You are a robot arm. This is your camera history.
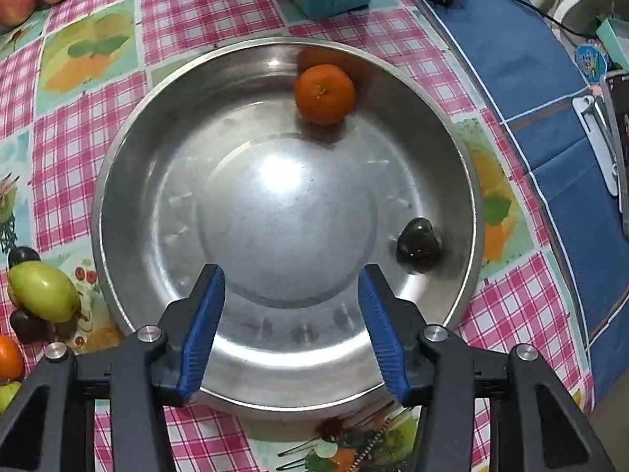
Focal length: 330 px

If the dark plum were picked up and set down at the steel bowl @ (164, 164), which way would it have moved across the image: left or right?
Left
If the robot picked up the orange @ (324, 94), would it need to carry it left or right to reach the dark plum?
Right
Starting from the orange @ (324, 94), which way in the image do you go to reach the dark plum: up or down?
Down
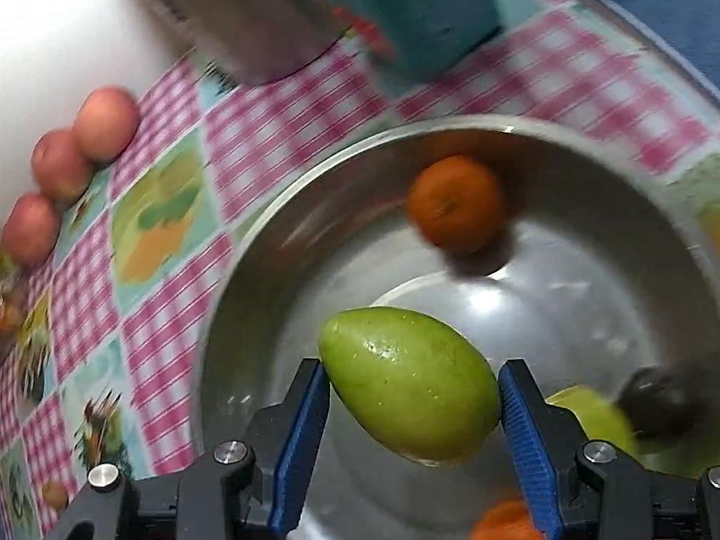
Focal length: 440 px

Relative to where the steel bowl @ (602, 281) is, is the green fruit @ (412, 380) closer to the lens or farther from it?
Closer
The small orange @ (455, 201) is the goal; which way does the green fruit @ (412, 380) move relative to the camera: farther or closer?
Farther
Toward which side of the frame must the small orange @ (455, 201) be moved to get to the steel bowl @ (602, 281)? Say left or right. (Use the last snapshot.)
Right
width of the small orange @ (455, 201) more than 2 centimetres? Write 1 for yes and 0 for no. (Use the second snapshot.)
1
